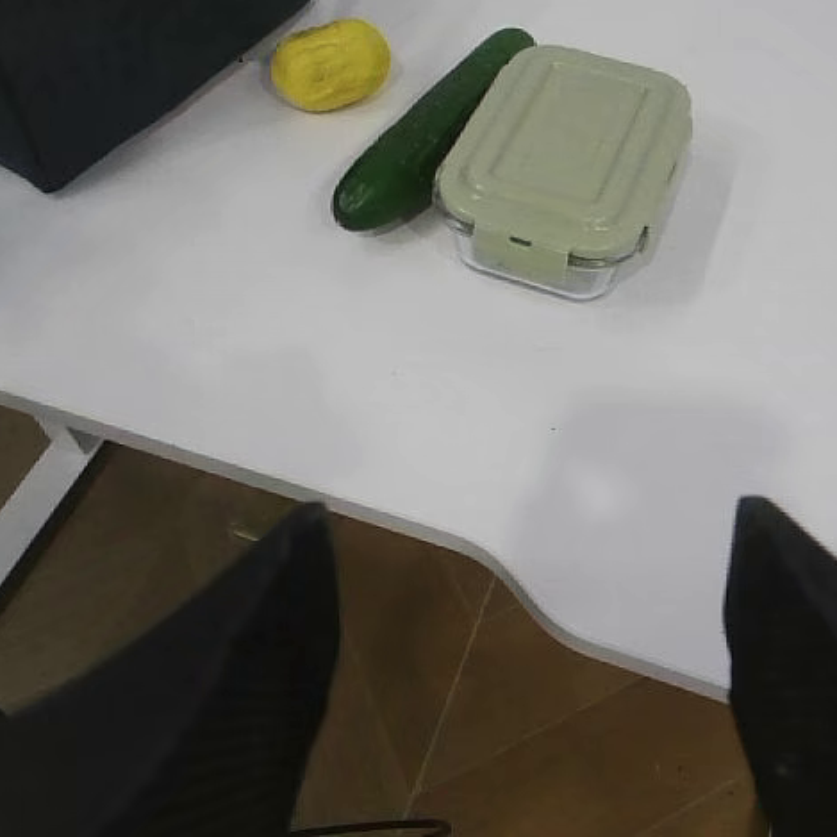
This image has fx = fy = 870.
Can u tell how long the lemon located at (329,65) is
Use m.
End to end, the lemon located at (329,65) spans about 0.067 meters.
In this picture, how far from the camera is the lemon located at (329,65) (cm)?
The distance between the lens and the lemon located at (329,65) is 49.1 centimeters.
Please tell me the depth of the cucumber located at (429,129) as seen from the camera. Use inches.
The camera sees the cucumber located at (429,129) at a depth of 18.1 inches.
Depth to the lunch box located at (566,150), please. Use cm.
In camera coordinates, the lunch box located at (566,150) has a depth of 41.9 centimeters.
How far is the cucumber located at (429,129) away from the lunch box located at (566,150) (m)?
The actual distance between the cucumber located at (429,129) and the lunch box located at (566,150) is close to 0.085 meters.
